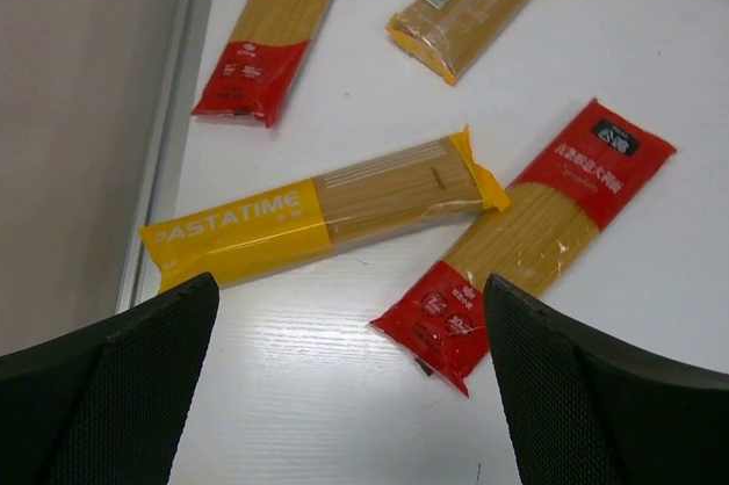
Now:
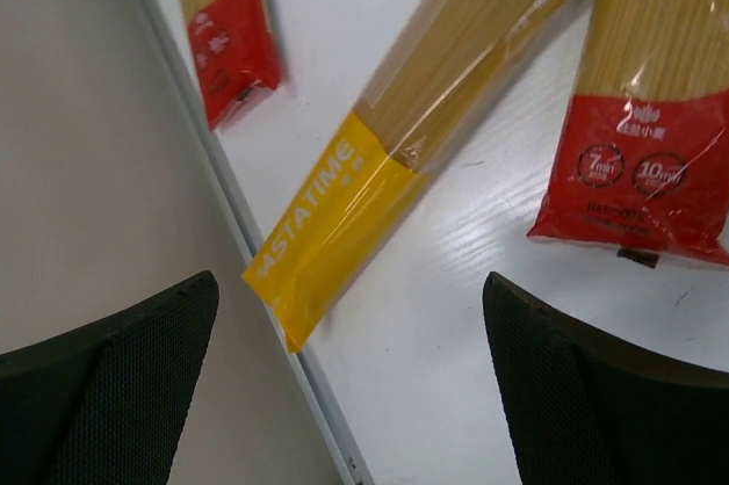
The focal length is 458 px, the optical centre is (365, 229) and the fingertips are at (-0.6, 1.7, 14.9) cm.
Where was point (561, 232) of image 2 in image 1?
[391, 330]
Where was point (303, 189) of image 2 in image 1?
[241, 202]
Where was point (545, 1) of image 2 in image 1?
[455, 204]
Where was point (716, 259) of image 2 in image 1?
[461, 388]
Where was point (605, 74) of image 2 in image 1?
[461, 260]
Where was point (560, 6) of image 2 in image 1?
[460, 211]
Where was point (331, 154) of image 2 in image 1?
[280, 195]
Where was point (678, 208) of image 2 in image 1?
[458, 348]
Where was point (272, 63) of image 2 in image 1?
[276, 111]
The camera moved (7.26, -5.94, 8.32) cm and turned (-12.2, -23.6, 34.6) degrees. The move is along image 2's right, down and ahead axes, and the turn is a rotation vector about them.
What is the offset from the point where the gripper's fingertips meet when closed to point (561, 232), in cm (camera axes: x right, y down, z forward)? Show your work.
Same point in image 1: (391, 330)
Lens distortion: small
Without the rotation = (391, 330) rotated by (12.2, 23.6, -34.6) degrees = (614, 145)
Disparity in y = 145 − 232 = -87 px
Pixels from centre = 145 − 229 = -84 px
Depth = (focal length × move down − pixels from centre × move ahead) / disparity = (458 × (-5.94) − (-84) × 8.32) / (-87) = (-2720.52 − (-698.88)) / (-87) = -2021.64 / (-87) = 23.2 cm
Right of the camera = (x − centre x) × depth / focal length = (561 − 365) × 23.2 / 458 = 9.9 cm
Down from the camera = (y − centre y) × depth / focal length = (232 − 229) × 23.2 / 458 = 0.2 cm
From the fingertips = (right, down, depth) − fingertips = (9.9, 0.2, 23.2) − (-0.6, 1.7, 14.9) = (10.5, -1.5, 8.3) cm
If I closed now, would that point be between the fingertips? no
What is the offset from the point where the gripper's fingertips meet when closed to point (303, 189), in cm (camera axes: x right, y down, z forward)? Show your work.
Same point in image 1: (241, 202)
Lens distortion: small
Without the rotation = (241, 202) rotated by (12.2, 23.6, -34.6) degrees = (399, 128)
Disparity in x = 399 − 303 = 96 px
Pixels from centre = 399 − 365 = 34 px
Depth = (focal length × move right − pixels from centre × move ahead) / disparity = (458 × 7.26 − 34 × 8.32) / 96 = (3325.08 − 282.88) / 96 = 3042.2 / 96 = 31.7 cm
Right of the camera = (x − centre x) × depth / focal length = (303 − 365) × 31.7 / 458 = -4.3 cm
Down from the camera = (y − centre y) × depth / focal length = (189 − 229) × 31.7 / 458 = -2.8 cm
From the fingertips = (right, down, depth) − fingertips = (-4.3, -2.8, 31.7) − (-0.6, 1.7, 14.9) = (-3.7, -4.5, 16.8) cm
If I closed now, would that point be between the fingertips? no
